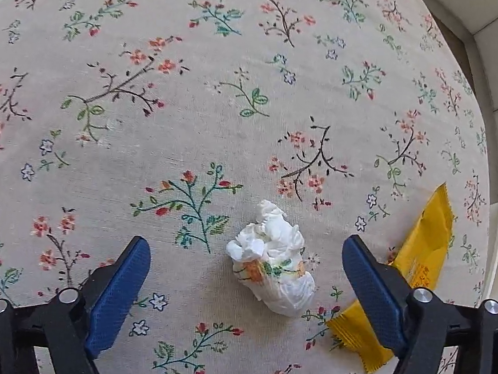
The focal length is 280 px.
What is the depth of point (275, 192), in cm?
15.2
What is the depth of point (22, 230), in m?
0.108
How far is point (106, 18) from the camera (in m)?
0.146
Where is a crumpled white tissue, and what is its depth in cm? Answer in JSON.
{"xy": [276, 266], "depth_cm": 11.7}
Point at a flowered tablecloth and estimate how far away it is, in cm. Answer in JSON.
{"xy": [178, 64], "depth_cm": 15.3}
